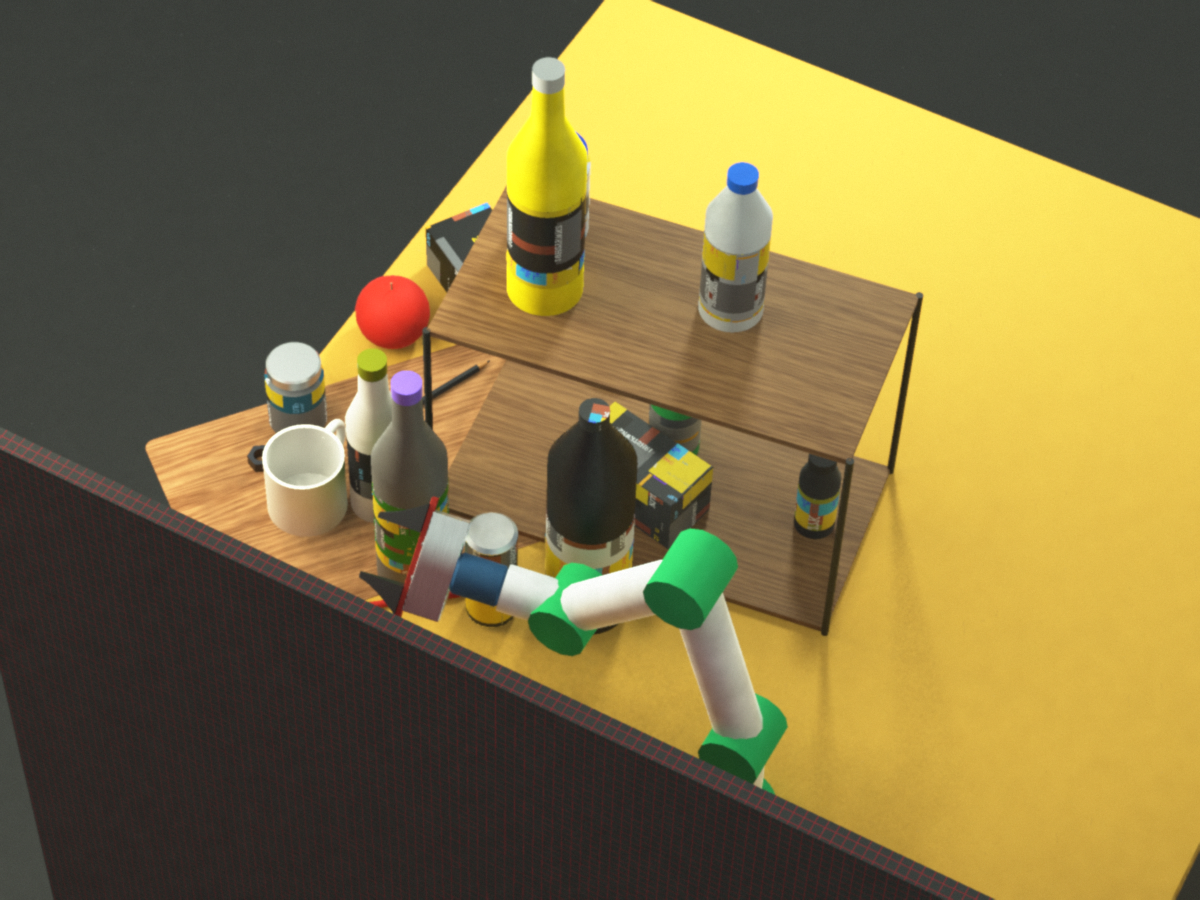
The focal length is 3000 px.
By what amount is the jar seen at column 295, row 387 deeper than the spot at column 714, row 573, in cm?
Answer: around 49 cm
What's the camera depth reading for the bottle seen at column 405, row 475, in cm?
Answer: around 294 cm
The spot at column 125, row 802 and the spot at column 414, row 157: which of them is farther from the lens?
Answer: the spot at column 414, row 157
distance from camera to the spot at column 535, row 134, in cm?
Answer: around 279 cm
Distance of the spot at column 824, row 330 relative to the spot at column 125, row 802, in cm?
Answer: around 84 cm
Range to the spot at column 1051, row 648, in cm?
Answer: around 307 cm
